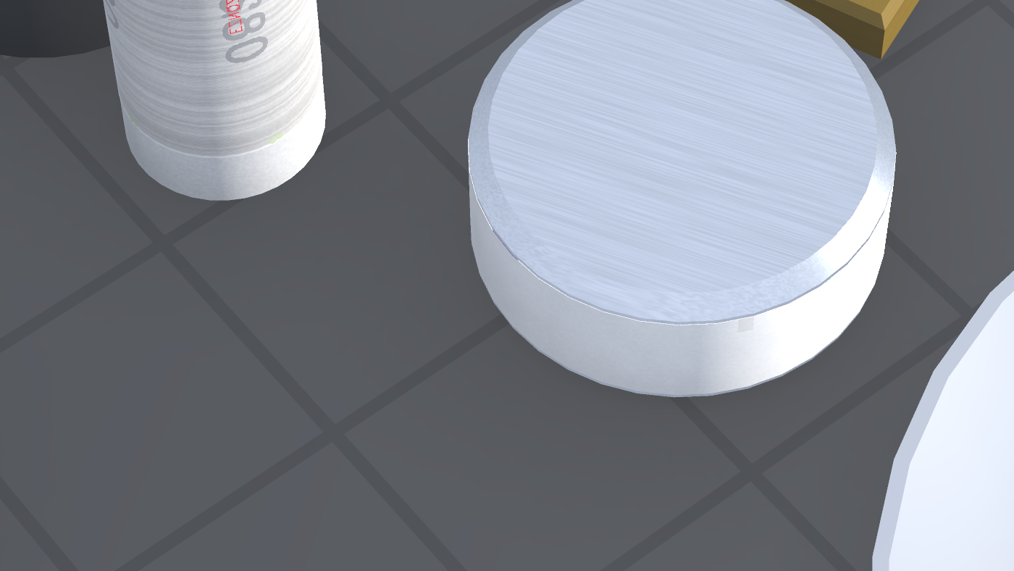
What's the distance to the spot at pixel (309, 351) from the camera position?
70.8cm
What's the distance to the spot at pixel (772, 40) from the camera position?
70.8cm
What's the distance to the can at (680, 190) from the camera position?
68.7cm
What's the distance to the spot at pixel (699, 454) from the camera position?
69.4cm
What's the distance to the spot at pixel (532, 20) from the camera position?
75.6cm
